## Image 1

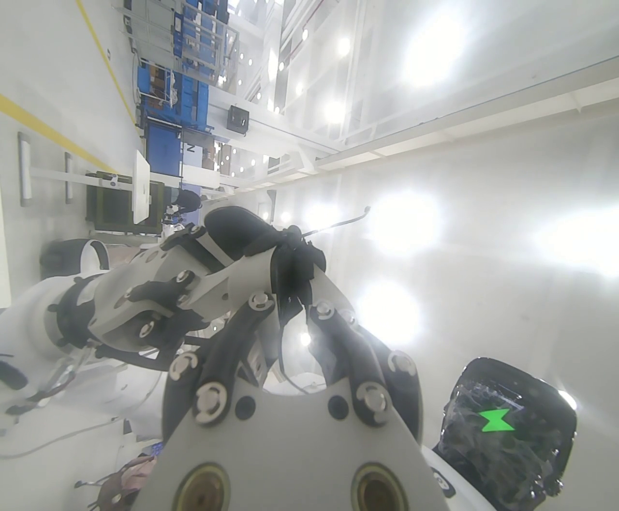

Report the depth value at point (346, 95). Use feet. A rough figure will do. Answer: 16 feet
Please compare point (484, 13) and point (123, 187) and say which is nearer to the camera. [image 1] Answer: point (123, 187)
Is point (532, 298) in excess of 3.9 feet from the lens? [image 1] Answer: yes
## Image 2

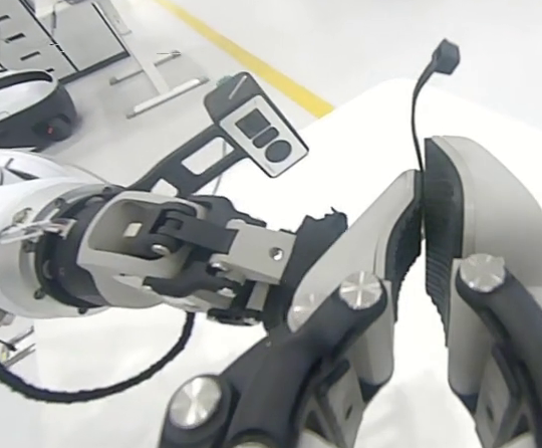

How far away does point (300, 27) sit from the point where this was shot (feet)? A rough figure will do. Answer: 10 feet
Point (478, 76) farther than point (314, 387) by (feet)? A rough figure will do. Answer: 6 feet
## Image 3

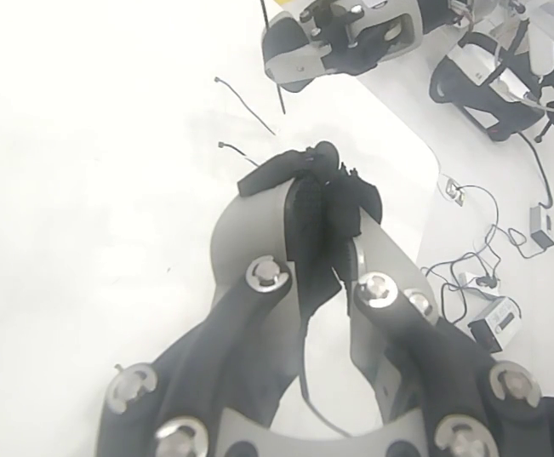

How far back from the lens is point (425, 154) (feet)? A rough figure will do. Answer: 2 feet
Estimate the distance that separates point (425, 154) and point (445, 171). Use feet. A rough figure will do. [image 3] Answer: 5 feet
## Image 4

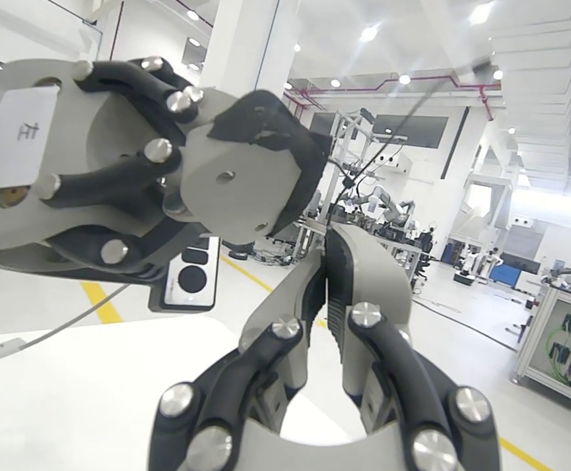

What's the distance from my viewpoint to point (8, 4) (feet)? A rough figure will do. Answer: 20 feet
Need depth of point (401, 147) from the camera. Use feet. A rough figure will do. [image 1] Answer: 13 feet
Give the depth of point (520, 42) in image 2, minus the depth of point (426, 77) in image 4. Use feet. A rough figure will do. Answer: -14 feet
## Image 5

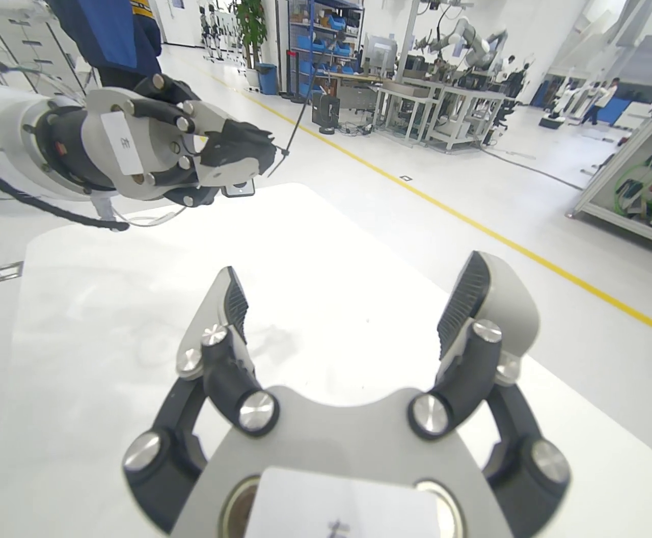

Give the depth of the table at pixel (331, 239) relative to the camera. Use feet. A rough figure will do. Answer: 2 feet
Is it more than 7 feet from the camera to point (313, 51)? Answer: yes
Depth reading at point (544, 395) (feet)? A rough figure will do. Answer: 1 foot
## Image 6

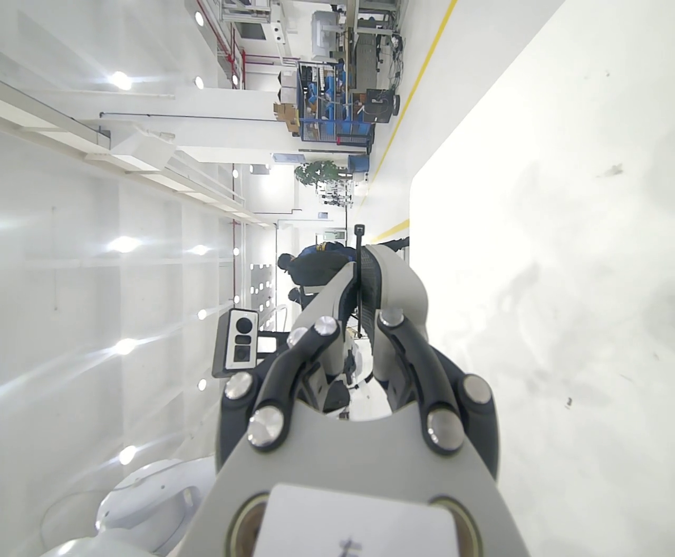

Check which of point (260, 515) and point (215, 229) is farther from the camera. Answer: point (215, 229)
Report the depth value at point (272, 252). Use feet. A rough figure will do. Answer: 24 feet
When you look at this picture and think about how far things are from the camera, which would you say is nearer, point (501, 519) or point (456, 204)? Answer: point (501, 519)
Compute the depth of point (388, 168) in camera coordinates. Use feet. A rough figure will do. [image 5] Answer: 9 feet
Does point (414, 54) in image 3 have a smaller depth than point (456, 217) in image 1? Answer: yes
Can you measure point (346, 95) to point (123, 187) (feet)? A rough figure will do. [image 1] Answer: 16 feet
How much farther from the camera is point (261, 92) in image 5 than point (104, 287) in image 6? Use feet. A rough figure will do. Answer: 4 feet
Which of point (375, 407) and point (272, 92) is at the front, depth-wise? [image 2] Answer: point (375, 407)
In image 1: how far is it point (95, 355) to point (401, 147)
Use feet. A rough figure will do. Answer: 16 feet
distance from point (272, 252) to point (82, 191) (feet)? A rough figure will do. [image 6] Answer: 14 feet
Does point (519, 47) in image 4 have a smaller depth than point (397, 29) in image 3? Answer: no
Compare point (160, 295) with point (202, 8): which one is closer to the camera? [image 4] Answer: point (160, 295)
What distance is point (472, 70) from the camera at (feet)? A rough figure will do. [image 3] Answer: 7 feet
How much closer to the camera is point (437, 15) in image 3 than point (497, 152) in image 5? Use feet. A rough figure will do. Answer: 12 feet
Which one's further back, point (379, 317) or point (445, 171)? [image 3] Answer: point (445, 171)
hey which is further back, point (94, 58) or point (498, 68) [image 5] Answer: point (498, 68)
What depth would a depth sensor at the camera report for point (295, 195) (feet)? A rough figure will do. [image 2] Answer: 2 feet
